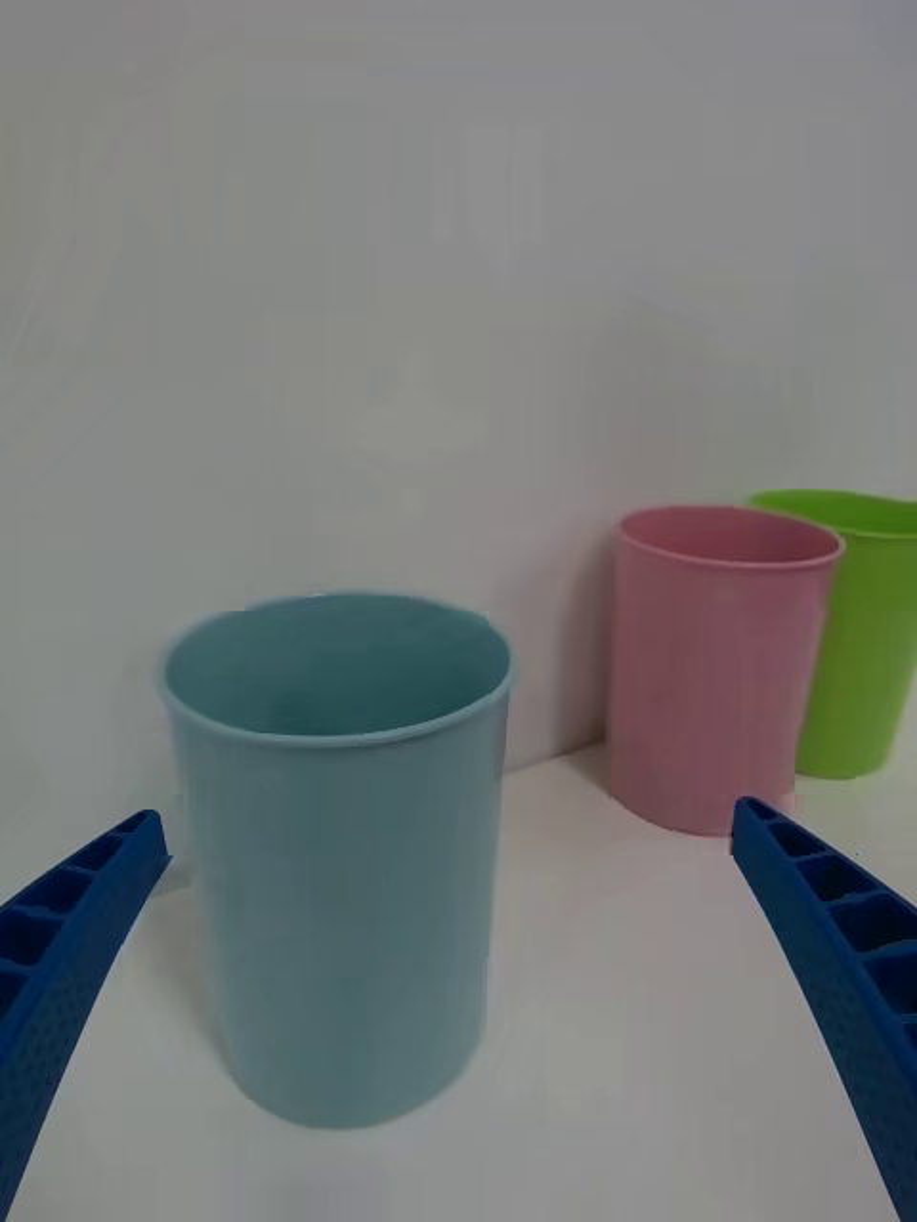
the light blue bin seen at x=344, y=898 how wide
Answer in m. Approximately 0.14 m.
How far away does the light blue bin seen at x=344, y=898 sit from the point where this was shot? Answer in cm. That's 31 cm.
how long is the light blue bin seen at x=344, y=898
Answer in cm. I'd put the light blue bin seen at x=344, y=898 at 27 cm.
